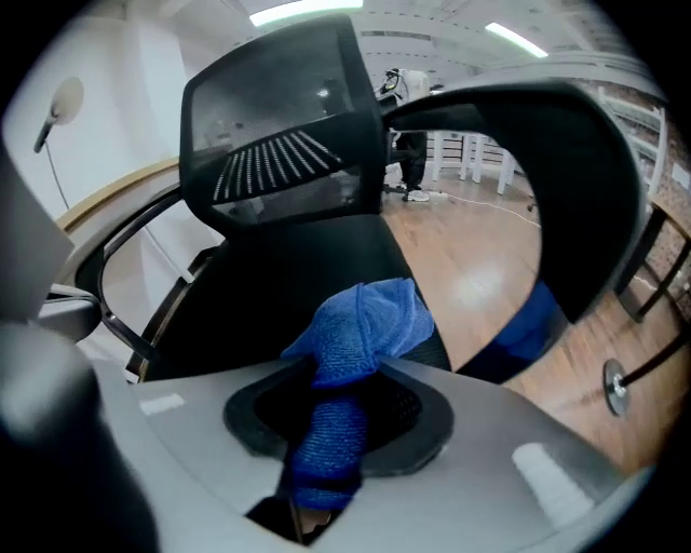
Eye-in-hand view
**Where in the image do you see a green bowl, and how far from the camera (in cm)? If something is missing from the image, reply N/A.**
N/A

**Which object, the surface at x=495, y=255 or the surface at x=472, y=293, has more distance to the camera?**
The surface at x=495, y=255.

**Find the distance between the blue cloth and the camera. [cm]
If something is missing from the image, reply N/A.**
10.7 centimeters.

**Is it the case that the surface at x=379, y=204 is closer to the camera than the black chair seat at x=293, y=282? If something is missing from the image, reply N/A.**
Nope.

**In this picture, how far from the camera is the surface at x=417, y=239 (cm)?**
107.1 centimeters.

